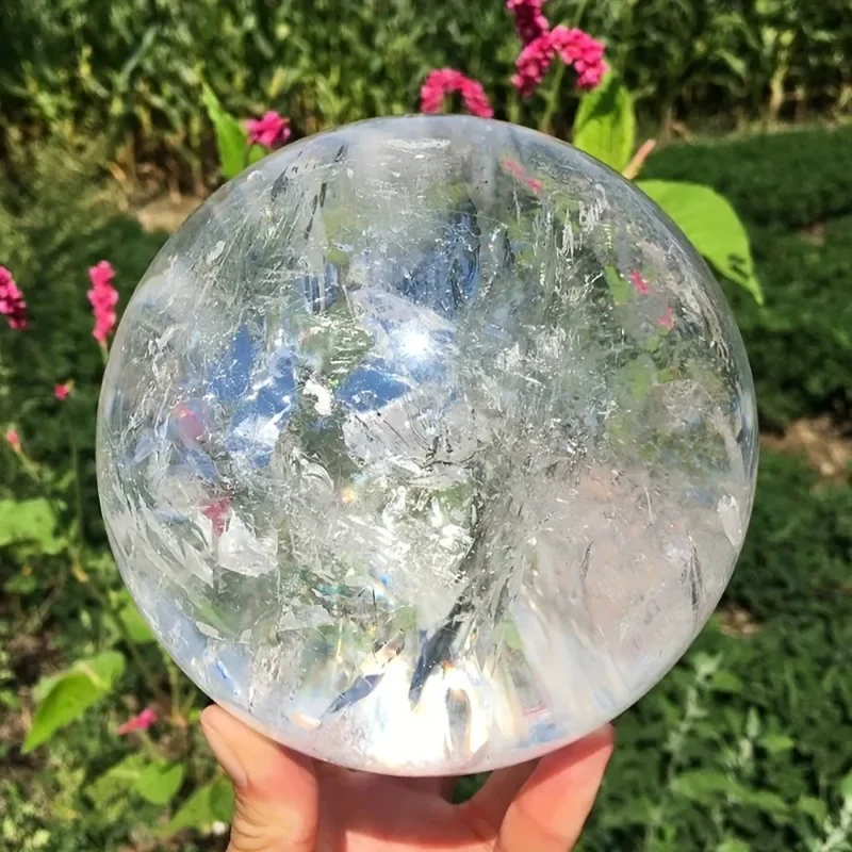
Does the clear quartz sphere fit in 10 centimetres of space side to side? (yes/no)
Answer:
No.
The clear quartz sphere and the green leaf at (708, 228): which is further from the camera?
Answer:
The green leaf.
is the pink flower cluster at (566, 51) over 1 centimetre wide
(yes/no)
Answer:
Yes.
